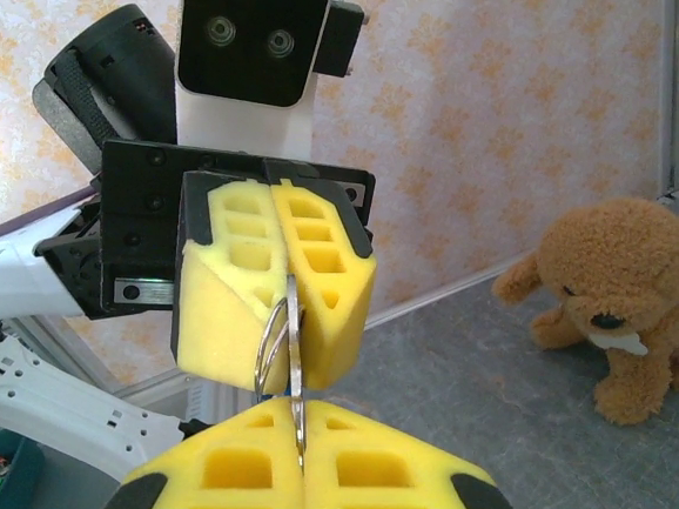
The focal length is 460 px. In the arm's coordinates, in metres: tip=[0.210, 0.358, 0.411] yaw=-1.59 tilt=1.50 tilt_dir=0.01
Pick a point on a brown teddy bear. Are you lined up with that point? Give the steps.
Brown teddy bear: pixel (605, 308)
Going straight down, the gripper lands at: (309, 422)
Gap right in the picture ≈ 0.173 m
Gap up in the picture ≈ 0.234 m
Picture right, in the arm's axes = (cos(yaw), sin(yaw)) = (cos(-1.59), sin(-1.59)) = (-0.019, -1.000)
Picture up, in the arm's axes = (-sin(yaw), cos(yaw)) = (1.000, -0.019)
Move = gap right × picture right + gap up × picture up = 0.173 × (-0.019, -1.000) + 0.234 × (1.000, -0.019) = (0.231, -0.177) m
New position = tip + move = (0.210, 0.358) + (0.231, -0.177) = (0.441, 0.181) m
Length of the move = √(0.231² + (-0.177)²) = 0.291 m
Lined up (within 0.02 m)? 0.291 ≥ 0.02, so no
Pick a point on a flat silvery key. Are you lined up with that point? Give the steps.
Flat silvery key: pixel (294, 346)
Going straight down, the gripper lands at: (309, 422)
Gap right in the picture ≈ 0.002 m
Gap up in the picture ≈ 0.009 m
Picture right, in the arm's axes = (cos(yaw), sin(yaw)) = (cos(-1.59), sin(-1.59)) = (-0.019, -1.000)
Picture up, in the arm's axes = (-sin(yaw), cos(yaw)) = (1.000, -0.019)
Move = gap right × picture right + gap up × picture up = 0.002 × (-0.019, -1.000) + 0.009 × (1.000, -0.019) = (0.009, -0.002) m
New position = tip + move = (0.210, 0.358) + (0.009, -0.002) = (0.219, 0.356) m
Length of the move = √(0.009² + (-0.002)²) = 0.009 m
Lined up (within 0.02 m)? 0.009 < 0.02, so yes
